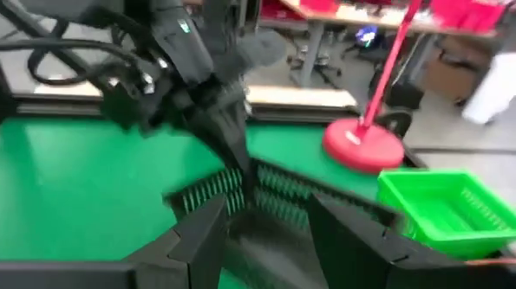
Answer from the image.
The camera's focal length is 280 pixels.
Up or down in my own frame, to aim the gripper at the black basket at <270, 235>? The gripper should go down.
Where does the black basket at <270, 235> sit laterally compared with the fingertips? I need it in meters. 0.019 meters right.
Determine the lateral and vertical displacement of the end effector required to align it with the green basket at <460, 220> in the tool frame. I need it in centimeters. Shift 30.8 centimeters right and 17.2 centimeters down.
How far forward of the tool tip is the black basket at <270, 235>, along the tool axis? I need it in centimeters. Roughly 12.8 centimeters.
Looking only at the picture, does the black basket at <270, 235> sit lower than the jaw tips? Yes.
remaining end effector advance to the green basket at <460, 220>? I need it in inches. 9.7 inches or so.
